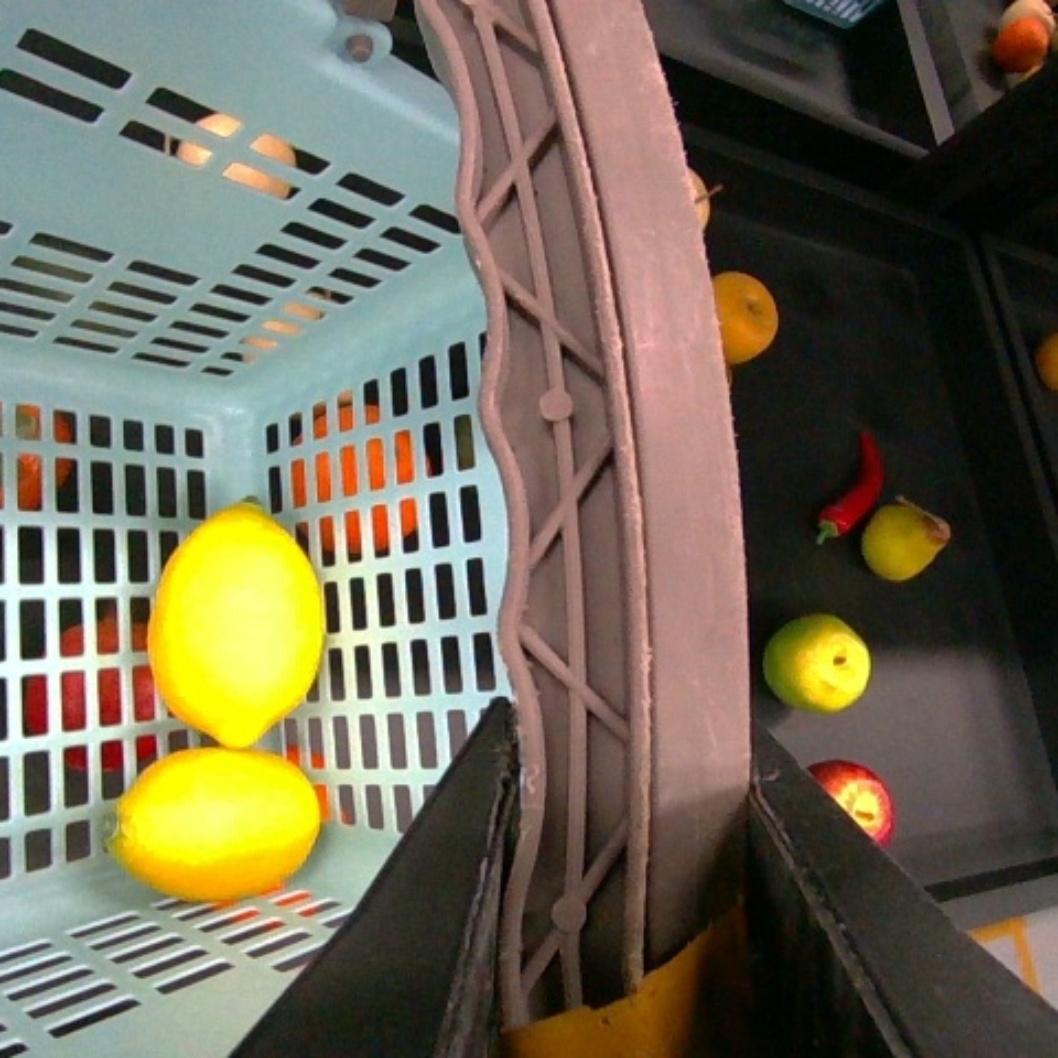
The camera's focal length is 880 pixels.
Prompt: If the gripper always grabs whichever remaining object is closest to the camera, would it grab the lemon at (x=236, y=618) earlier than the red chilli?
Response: yes

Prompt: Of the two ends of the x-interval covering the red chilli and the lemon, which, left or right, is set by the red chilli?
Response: right

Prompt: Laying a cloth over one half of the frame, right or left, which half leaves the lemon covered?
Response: left

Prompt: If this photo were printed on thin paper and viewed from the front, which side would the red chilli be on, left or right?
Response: right

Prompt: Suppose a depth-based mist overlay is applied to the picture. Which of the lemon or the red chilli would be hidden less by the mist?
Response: the lemon

